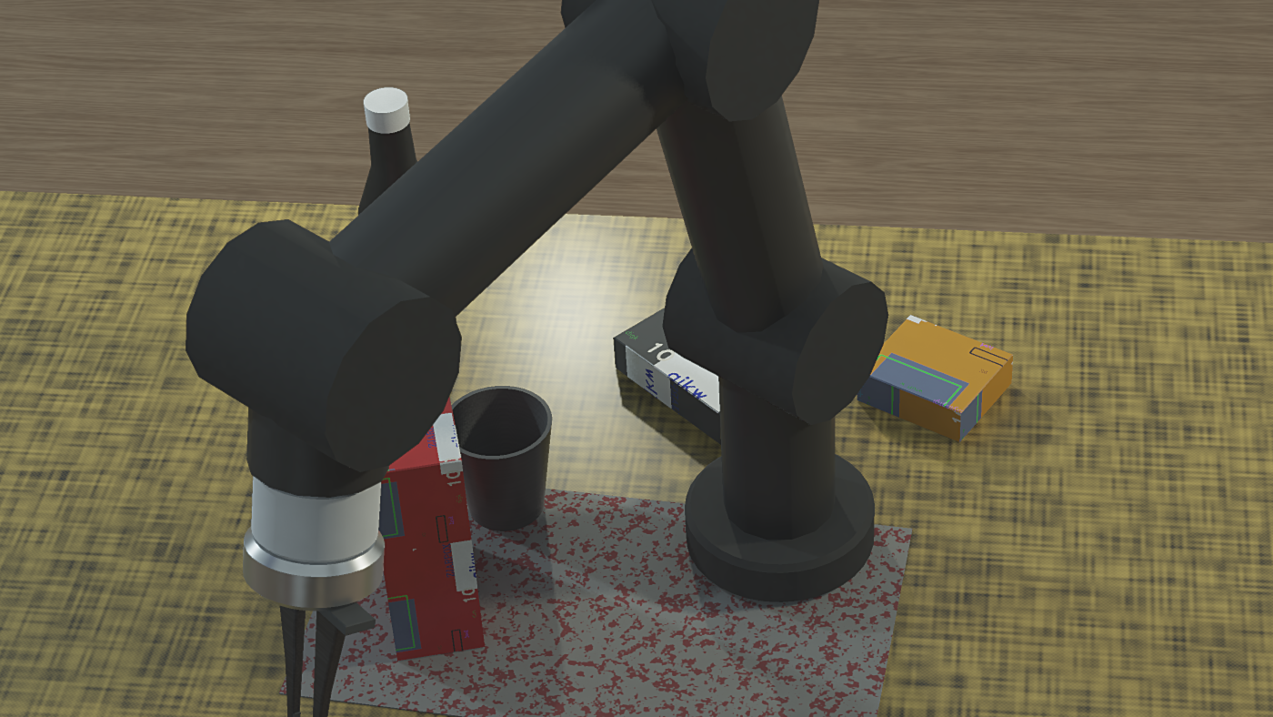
> How much more distant than the spot at (x=856, y=308) is the spot at (x=937, y=358) (centimeters)?
25
> Estimate the distance from the camera to the spot at (x=831, y=437). Report lengths in centimeters.
173
> Guess how far the cup at (x=504, y=454) is from the lens. Report lengths in centimeters.
185
> The spot at (x=831, y=437) and the box at (x=937, y=378): distance (centimeters)?
18
